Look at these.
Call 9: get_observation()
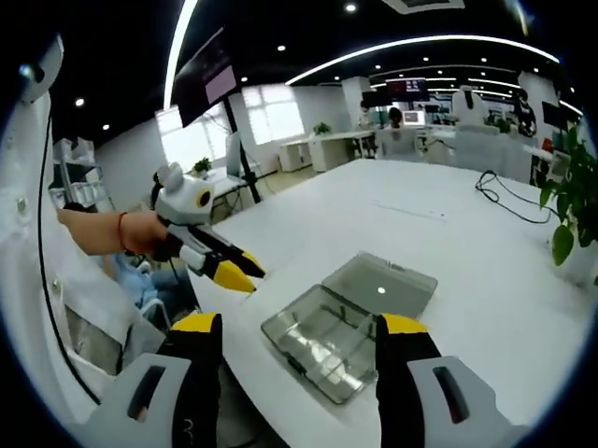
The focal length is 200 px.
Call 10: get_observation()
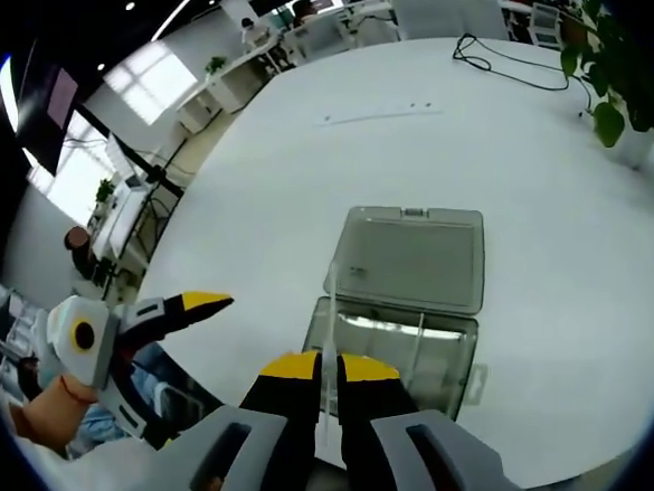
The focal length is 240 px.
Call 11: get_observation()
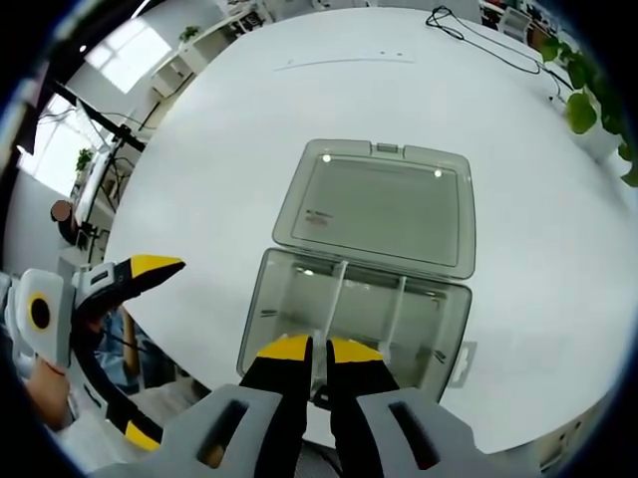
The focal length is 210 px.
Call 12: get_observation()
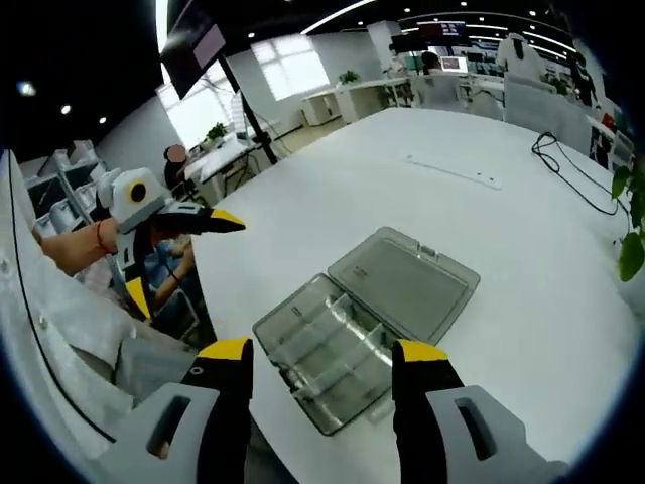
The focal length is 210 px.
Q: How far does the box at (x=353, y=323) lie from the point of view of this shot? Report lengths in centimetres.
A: 25.3 cm
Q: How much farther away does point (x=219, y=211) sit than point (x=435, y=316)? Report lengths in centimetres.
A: 5.1 cm
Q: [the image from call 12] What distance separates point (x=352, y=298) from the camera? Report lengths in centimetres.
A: 23.6 cm
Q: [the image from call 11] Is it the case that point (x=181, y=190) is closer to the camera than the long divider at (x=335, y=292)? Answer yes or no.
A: no
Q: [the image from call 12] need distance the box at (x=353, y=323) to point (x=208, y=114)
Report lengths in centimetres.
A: 520.7 cm
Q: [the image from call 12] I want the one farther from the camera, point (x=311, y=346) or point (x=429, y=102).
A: point (x=429, y=102)
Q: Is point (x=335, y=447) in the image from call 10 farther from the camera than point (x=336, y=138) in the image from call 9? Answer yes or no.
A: no
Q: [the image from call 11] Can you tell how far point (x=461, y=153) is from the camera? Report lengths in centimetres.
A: 18.3 cm
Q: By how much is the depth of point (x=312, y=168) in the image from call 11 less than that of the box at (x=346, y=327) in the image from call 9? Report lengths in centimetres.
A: 7.1 cm
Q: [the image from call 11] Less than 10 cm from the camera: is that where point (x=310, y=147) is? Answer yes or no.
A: no
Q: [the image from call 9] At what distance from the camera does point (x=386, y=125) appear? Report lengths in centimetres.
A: 299.5 cm
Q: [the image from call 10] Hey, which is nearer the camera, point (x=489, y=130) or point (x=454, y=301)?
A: point (x=454, y=301)
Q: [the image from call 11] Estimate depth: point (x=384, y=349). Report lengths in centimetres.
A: 16.1 cm
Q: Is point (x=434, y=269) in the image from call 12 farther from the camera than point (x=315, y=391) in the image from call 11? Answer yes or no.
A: yes
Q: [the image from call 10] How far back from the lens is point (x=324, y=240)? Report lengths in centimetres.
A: 33.2 cm
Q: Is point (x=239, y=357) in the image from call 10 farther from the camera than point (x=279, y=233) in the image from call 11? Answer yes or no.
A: yes
